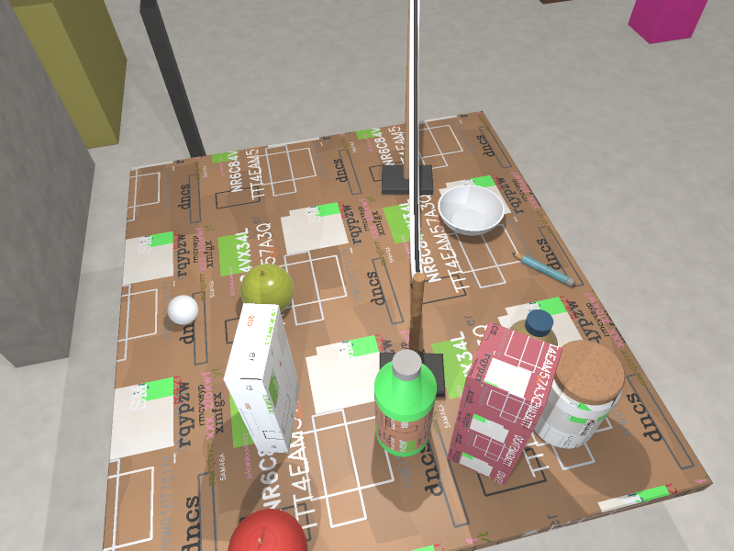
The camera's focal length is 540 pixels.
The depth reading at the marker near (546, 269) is 83.3 centimetres.
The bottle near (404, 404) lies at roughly 57.2 centimetres from the camera.
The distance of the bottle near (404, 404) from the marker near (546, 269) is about 38.1 centimetres.
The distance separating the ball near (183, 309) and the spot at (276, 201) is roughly 28.0 centimetres.
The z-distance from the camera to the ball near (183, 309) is 77.1 centimetres.
